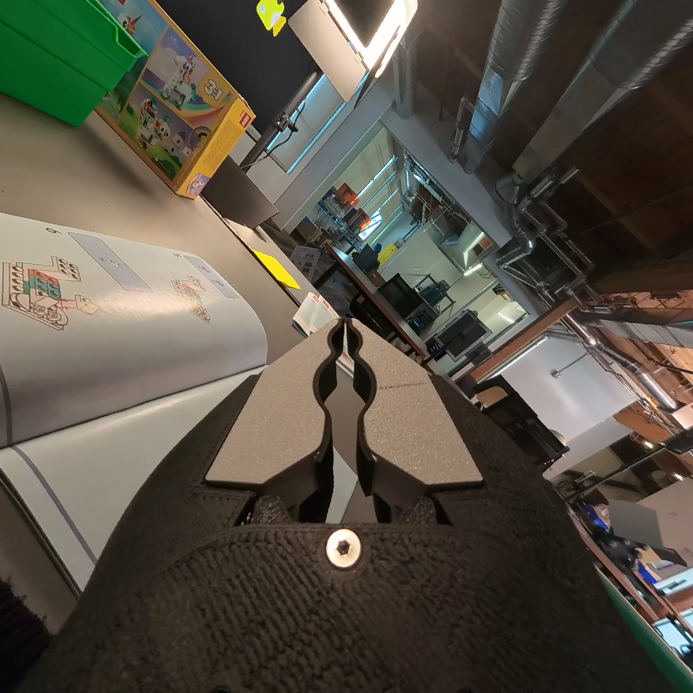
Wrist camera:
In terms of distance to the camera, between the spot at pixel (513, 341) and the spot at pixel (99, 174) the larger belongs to the spot at pixel (513, 341).
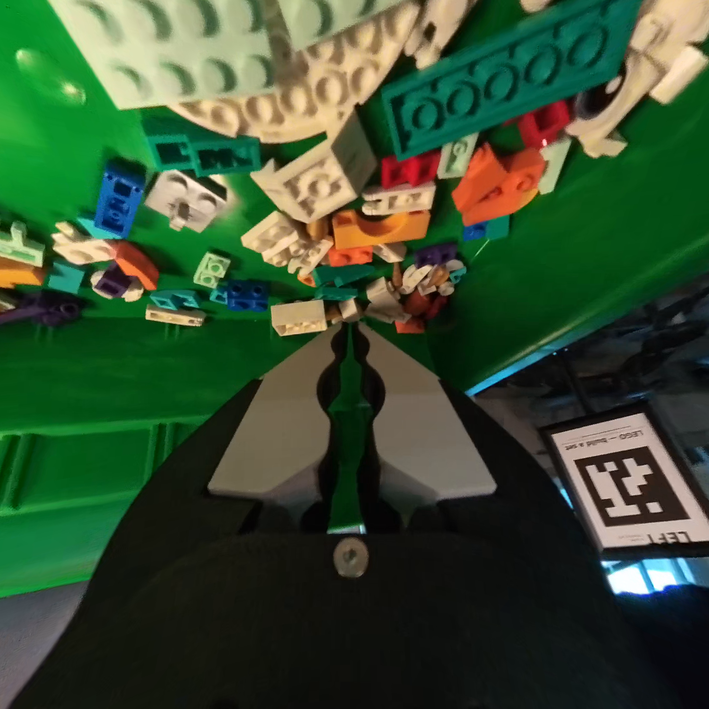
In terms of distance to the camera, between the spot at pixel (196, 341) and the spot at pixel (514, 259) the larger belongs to the spot at pixel (196, 341).
